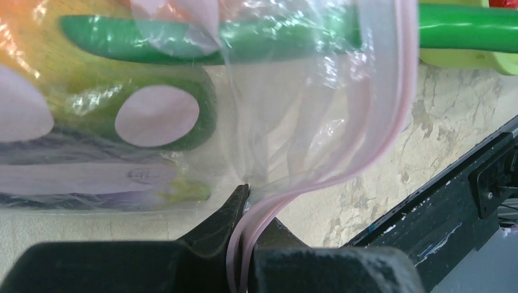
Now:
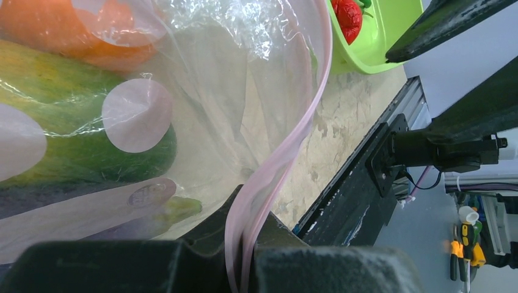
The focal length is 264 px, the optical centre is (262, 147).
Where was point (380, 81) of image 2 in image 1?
[515, 82]
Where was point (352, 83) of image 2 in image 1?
[477, 79]
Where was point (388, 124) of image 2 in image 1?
[514, 135]
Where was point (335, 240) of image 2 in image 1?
[411, 249]
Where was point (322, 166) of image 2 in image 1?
[415, 169]
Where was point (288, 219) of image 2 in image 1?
[365, 215]
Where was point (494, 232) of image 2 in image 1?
out of view
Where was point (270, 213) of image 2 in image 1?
on the gripper
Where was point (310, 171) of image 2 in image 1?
[401, 172]
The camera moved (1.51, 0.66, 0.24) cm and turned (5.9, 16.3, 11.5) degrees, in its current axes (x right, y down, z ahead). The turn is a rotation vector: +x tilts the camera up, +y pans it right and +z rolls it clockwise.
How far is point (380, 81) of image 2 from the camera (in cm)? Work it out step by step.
In image 1: (515, 82)
Lens distortion: small
With the camera's turn undone = (515, 82) rotated by (-5.9, -16.3, -11.5) degrees = (385, 87)
Parallax in y = 87 - 81 = 6 px, too small to triangulate
Estimated depth ~ 49.5 cm
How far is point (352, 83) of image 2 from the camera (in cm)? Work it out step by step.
In image 1: (477, 79)
Lens distortion: small
With the camera's turn undone = (477, 79) rotated by (-5.9, -16.3, -11.5) degrees = (359, 88)
Parallax in x = 359 - 352 = 7 px, too small to triangulate
Estimated depth ~ 41.5 cm
